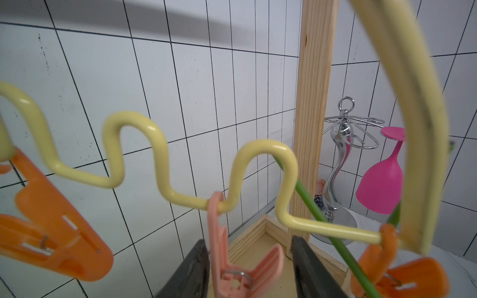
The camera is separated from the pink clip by nine centimetres.
